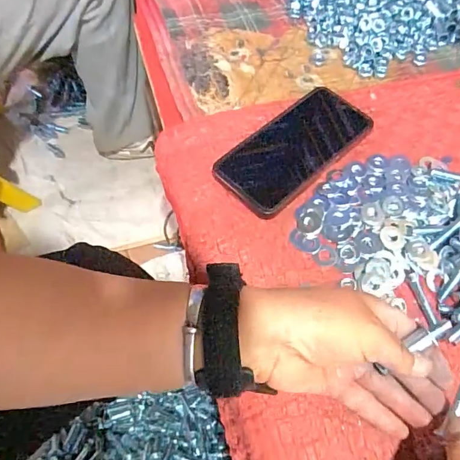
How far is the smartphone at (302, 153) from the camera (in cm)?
42.7
